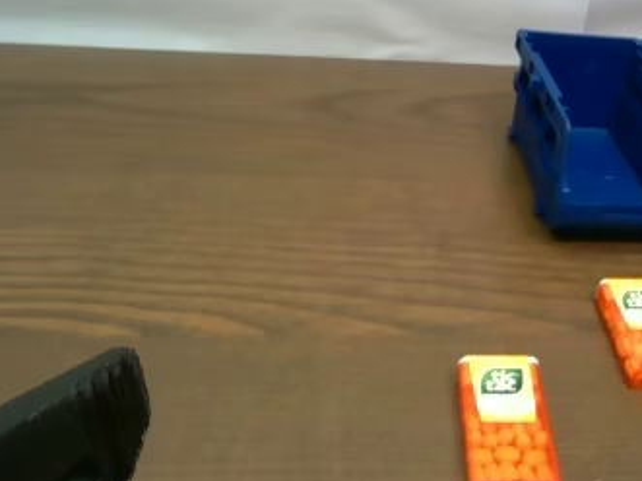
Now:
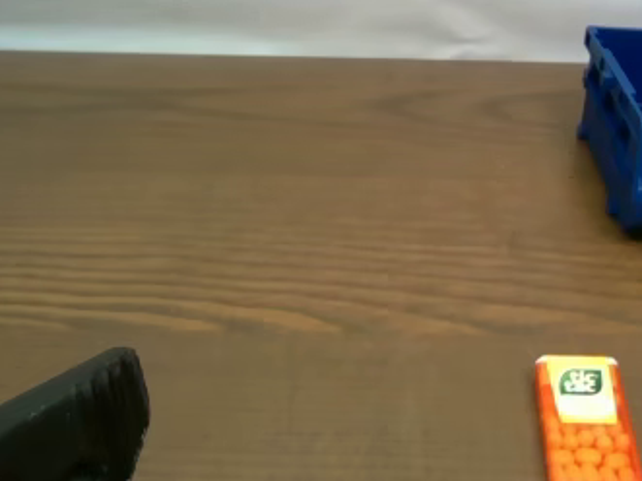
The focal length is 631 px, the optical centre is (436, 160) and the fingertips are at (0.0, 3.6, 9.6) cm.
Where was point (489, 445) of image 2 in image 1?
[410, 446]
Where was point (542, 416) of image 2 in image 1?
[463, 415]
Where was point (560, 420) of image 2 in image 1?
[481, 419]
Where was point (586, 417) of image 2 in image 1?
[506, 416]
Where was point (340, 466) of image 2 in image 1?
[257, 472]
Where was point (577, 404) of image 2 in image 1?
[497, 403]
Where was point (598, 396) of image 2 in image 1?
[518, 395]
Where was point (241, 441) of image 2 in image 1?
[153, 449]
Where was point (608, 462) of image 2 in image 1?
[526, 459]
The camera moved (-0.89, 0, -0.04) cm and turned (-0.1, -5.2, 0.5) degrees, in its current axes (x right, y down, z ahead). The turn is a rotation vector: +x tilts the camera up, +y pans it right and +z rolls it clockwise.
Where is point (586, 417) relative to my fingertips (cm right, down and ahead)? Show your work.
Match in image 1: (506, 416)
Lens distortion: small, but there's too little parallax to triangulate reliably
Depth by eye ~ 26.9 cm
Right of the camera = (x - centre x) * depth / focal length = (586 - 436) * 26.9 / 631 = 6.4 cm
Down from the camera = (y - centre y) * depth / focal length = (417 - 160) * 26.9 / 631 = 11.0 cm
From the fingertips = (right, down, depth) - fingertips = (6.4, 11.0, 26.9) - (0.0, 3.6, 9.6) = (6.4, 7.4, 17.3) cm
Between the fingers? no
